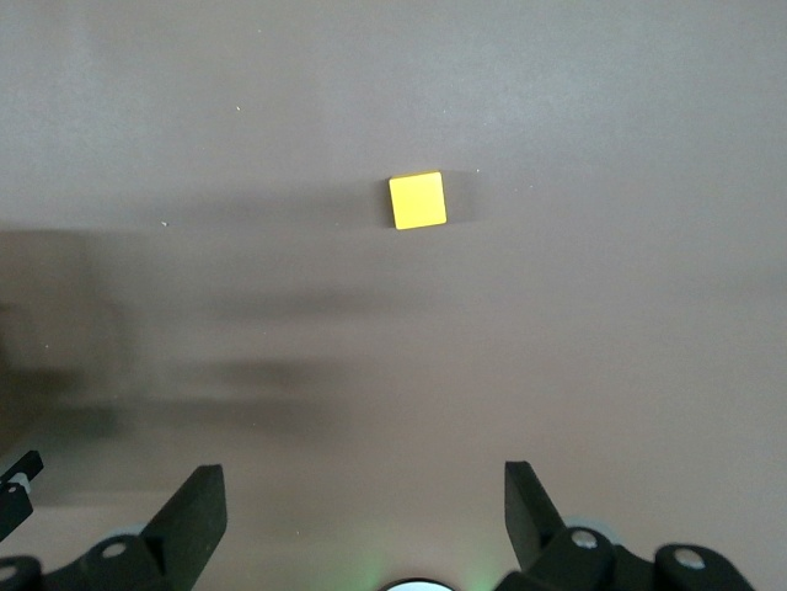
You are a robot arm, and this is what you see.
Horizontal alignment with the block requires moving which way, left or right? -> right
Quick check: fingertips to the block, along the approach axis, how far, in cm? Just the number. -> 31.2
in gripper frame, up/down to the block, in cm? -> 12.4 up
